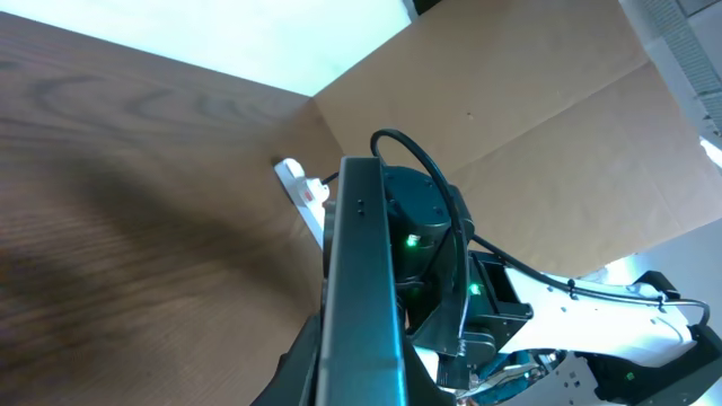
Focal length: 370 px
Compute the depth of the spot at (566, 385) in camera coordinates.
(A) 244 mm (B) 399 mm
(B) 399 mm
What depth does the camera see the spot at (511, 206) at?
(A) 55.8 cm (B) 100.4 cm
(B) 100.4 cm
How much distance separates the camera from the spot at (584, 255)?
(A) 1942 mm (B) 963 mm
(B) 963 mm
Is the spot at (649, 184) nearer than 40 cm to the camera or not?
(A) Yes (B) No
(B) No
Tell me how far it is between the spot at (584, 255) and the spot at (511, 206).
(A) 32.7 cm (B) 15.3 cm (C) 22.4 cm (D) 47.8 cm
(C) 22.4 cm
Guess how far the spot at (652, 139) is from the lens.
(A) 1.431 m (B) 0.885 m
(B) 0.885 m
